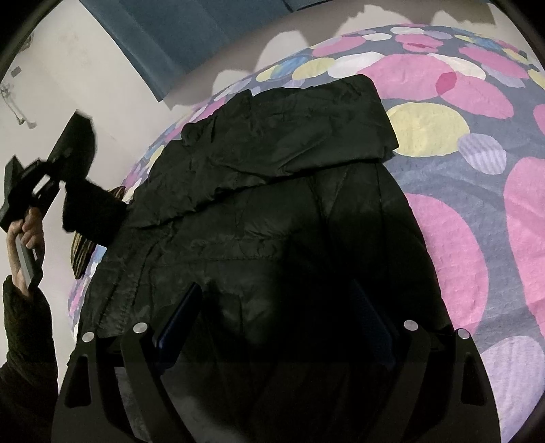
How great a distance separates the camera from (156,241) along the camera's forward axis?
0.741ft

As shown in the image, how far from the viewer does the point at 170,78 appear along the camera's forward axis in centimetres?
57.7

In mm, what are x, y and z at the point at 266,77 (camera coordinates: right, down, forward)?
(-20, -383, 428)

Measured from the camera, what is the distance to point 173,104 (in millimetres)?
777

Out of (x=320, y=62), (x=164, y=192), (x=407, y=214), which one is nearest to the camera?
(x=407, y=214)

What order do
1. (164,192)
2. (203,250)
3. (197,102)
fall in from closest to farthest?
1. (203,250)
2. (164,192)
3. (197,102)

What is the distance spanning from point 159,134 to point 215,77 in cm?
48.0

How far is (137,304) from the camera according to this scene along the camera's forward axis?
16.6cm

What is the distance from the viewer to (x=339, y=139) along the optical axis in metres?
0.142

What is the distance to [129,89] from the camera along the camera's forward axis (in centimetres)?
67.3

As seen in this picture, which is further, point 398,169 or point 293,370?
point 398,169

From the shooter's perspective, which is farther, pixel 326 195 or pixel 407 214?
pixel 326 195

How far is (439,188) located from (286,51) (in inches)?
29.82

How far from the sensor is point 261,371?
10.2 cm

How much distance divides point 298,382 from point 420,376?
0.070m

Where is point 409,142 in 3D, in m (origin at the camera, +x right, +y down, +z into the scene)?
(0.114, -0.074, 0.140)

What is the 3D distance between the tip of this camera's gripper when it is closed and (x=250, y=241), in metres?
0.042

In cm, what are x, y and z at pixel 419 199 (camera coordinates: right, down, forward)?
(9.5, -2.0, 11.3)

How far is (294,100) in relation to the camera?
201 millimetres

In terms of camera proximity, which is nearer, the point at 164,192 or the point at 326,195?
the point at 326,195

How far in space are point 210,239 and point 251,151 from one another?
0.089 m

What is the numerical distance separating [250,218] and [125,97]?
1.141m

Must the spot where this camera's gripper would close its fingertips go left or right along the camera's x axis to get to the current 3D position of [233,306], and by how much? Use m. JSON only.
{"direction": "left", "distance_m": 0.028}

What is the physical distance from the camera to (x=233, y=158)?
197mm

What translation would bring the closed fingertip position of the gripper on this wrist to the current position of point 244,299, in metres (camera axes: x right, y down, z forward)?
(-0.021, 0.009, 0.003)

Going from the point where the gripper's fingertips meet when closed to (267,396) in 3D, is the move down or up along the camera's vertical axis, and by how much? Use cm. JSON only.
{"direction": "down", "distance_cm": 5.6}

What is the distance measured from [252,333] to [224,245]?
2.96 inches
